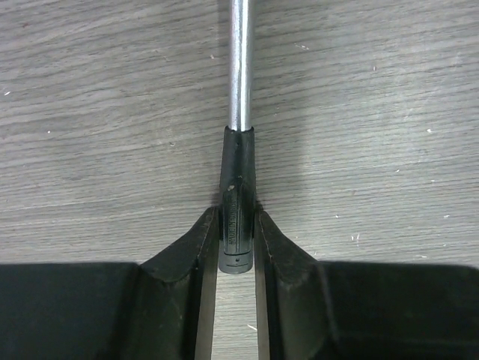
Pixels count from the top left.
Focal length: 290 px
> From the gripper's point of view, is the dark tool handle at most 0.6 in off center from its aim line?
a) No b) Yes
a) No
> So if the dark tool handle near (238, 172) were to go to where the silver shaft near (236, 41) is, what's that move in the camera's left/right, up/down and forward/back?
a) 0.0 in to the left, 1.9 in up, 0.8 in back b) 0.0 in to the left, 1.9 in down, 0.8 in back
a) 0.0 in to the left, 1.9 in up, 0.8 in back
